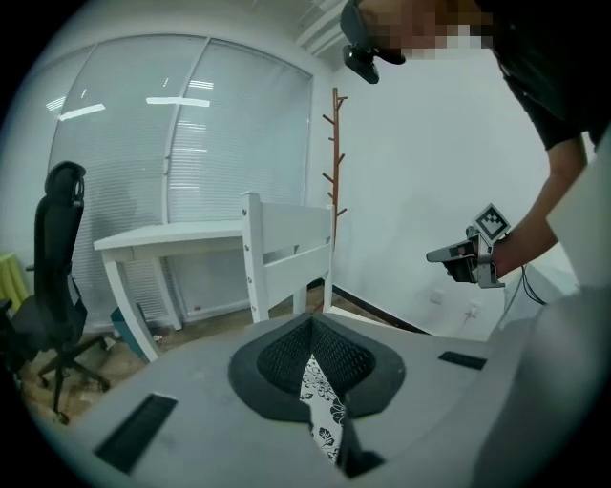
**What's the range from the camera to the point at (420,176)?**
0.742m

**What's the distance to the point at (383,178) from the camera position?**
0.947m

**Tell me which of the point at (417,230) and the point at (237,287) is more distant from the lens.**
the point at (237,287)

